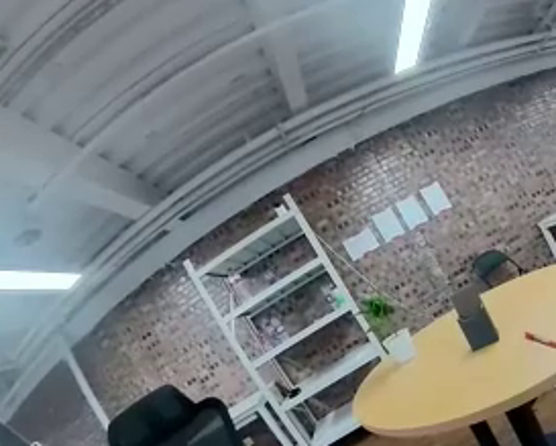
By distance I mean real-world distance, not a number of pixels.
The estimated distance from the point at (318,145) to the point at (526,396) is 2.86 metres.
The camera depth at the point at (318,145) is 3.00 metres.
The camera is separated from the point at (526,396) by 0.31 metres.
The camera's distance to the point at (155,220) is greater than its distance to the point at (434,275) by 0.44 metres.
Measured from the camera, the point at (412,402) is 0.56 metres away.
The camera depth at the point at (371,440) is 1.73 metres.
